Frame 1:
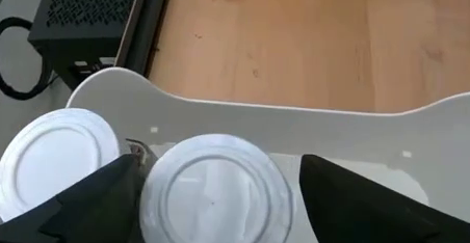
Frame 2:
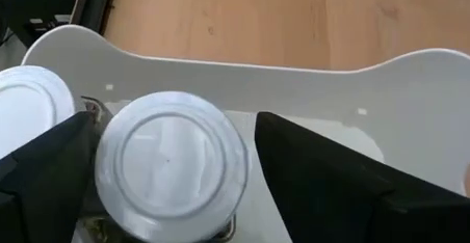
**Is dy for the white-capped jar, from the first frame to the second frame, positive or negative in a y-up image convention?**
Positive

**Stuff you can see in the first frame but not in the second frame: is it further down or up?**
Up

